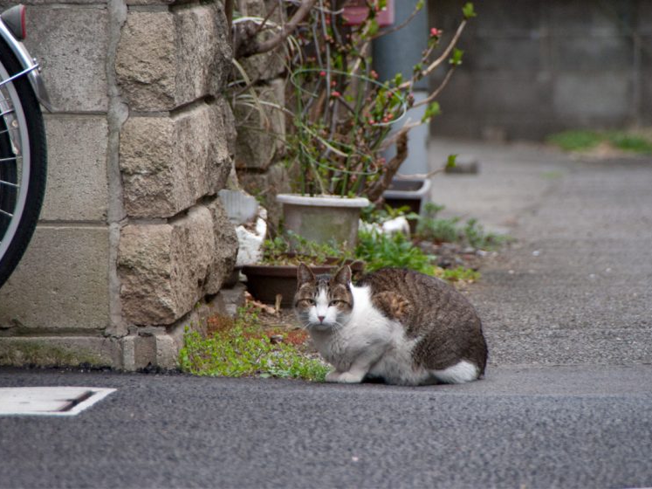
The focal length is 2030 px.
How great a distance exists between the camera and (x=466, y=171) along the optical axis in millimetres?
23072

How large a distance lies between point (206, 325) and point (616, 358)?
166 centimetres

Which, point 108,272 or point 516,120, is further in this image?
point 516,120

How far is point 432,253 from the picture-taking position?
44.3ft

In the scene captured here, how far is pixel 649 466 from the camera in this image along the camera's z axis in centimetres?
530

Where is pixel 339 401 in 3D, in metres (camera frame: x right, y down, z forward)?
(0.04, 0.49, 6.33)

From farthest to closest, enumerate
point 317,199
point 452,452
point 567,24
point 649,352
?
point 567,24, point 317,199, point 649,352, point 452,452

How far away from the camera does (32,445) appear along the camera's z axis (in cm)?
537

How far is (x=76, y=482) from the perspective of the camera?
4967mm

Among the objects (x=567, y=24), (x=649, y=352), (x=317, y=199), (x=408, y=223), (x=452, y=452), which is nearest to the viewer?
(x=452, y=452)

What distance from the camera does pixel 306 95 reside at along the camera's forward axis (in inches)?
467

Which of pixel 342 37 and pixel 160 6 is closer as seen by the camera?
pixel 160 6

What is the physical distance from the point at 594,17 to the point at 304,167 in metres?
17.5

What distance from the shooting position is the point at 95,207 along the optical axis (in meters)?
7.02

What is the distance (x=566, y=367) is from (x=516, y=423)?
2.11 metres

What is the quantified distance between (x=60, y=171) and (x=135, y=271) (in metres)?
0.43

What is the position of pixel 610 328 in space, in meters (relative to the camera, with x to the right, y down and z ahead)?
(1.30, 0.38, 9.25)

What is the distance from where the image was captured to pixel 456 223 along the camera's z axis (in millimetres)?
15465

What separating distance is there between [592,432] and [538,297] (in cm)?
512

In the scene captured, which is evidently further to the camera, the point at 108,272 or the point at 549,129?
the point at 549,129

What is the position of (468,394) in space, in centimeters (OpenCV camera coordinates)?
(48, 50, 680)

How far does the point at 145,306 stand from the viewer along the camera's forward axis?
710 centimetres

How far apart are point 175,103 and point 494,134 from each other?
22595mm
